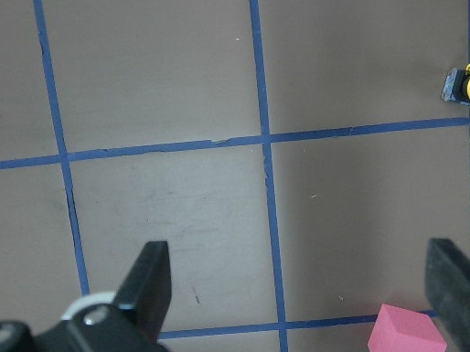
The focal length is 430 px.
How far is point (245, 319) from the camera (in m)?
0.528
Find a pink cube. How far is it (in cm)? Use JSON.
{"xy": [404, 337], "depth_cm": 46.3}
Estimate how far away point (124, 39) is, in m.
0.475
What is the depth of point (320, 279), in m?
0.519
